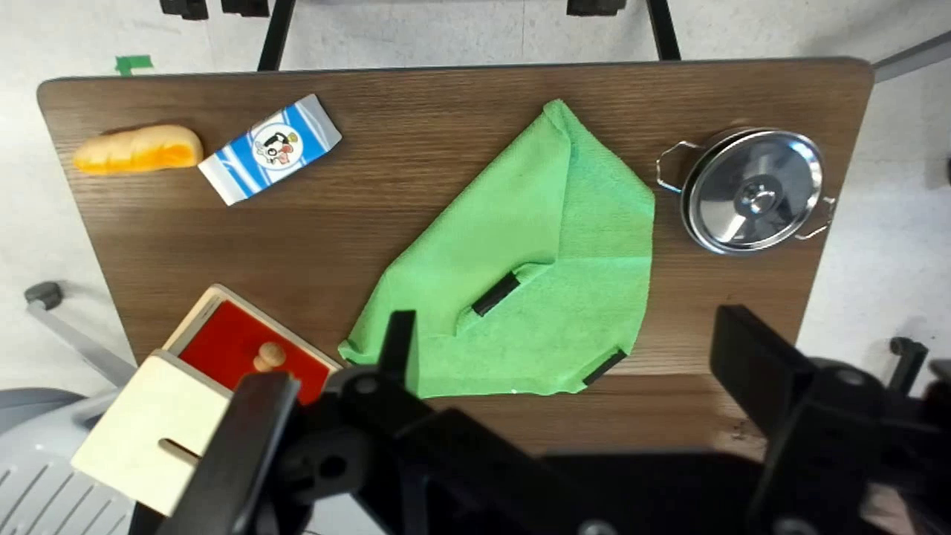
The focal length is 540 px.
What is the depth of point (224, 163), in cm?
40.2
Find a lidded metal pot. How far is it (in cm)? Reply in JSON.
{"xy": [758, 194], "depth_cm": 41.0}
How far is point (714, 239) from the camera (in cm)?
43.3
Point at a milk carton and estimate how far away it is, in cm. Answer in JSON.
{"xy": [271, 149], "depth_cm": 39.4}
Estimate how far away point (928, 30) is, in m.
0.932
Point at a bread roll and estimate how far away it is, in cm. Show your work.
Location: (139, 149)
Edge pixels: (72, 157), (201, 142)
Size in pixels = √((201 − 72)² + (157 − 142)²) = 130 px
True size ≈ 10.0 cm
Distance from the camera = focal length × true size / size in pixels = 540 × 10.0 / 130 = 41.5 cm
